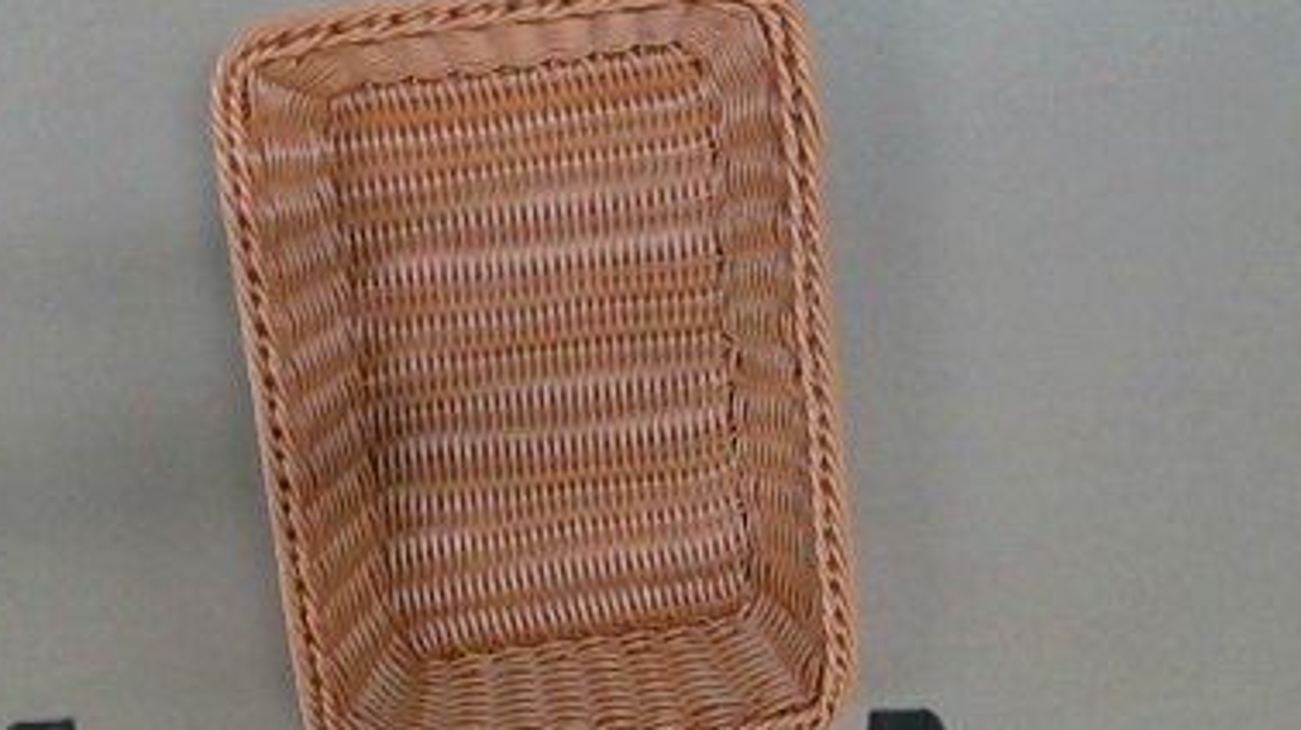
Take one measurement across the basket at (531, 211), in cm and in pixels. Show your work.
True span ≈ 24.1 cm
Edges: (259, 413), (829, 344)
Span in the image = √((829 - 259)² + (413 - 344)²) = 574 px
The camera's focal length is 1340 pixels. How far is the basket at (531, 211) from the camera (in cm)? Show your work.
Distance from the camera = focal length × true span / span in the image = 1340 × 24.1 / 574 = 56.3 cm
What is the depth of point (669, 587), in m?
0.626
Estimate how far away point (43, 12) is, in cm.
58.6
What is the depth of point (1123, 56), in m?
0.585
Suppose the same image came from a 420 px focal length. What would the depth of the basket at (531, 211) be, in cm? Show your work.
Distance from the camera = focal length × true span / span in the image = 420 × 24.1 / 574 = 17.6 cm
